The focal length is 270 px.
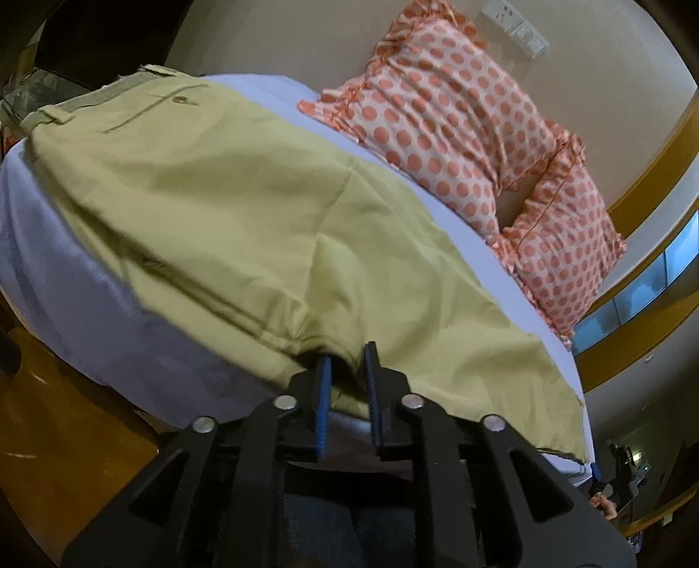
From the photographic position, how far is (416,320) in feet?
0.588

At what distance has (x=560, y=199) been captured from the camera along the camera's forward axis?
479mm

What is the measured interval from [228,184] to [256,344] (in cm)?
8.9

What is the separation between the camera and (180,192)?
4.35 inches

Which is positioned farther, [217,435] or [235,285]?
[235,285]

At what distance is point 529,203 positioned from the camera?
21.28 inches

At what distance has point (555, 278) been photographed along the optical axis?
1.643 feet

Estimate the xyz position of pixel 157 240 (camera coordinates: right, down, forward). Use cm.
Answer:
(-7.8, -1.8, 8.8)

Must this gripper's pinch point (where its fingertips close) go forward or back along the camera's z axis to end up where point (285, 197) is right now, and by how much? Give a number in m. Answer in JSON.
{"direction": "forward", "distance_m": 0.026}

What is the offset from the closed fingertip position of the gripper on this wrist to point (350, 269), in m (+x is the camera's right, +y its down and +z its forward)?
(0.001, -0.045, 0.033)

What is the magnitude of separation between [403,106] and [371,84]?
74mm

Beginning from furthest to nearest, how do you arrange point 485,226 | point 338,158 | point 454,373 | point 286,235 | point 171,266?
point 485,226, point 338,158, point 454,373, point 286,235, point 171,266

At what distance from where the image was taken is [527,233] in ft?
1.731

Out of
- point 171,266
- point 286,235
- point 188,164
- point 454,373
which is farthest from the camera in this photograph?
point 454,373

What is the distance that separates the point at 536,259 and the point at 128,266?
67.3 centimetres

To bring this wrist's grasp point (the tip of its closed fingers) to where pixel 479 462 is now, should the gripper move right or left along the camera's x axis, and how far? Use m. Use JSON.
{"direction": "right", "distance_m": 0.037}

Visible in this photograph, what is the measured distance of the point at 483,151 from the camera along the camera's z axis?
1.483 feet

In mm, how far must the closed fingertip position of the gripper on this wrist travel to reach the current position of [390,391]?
47

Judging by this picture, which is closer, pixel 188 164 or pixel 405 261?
pixel 188 164

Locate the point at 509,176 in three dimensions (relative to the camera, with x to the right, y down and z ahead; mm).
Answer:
(372, -253, 501)

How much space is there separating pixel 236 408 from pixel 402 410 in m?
0.088

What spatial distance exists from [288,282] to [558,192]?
692mm

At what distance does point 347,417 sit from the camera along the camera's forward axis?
122mm

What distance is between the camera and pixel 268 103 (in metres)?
0.287

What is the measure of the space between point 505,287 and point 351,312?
40.9cm

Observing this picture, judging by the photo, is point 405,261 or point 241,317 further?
point 405,261

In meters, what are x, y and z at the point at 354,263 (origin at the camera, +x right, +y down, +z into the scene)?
(0.004, -0.014, 0.172)
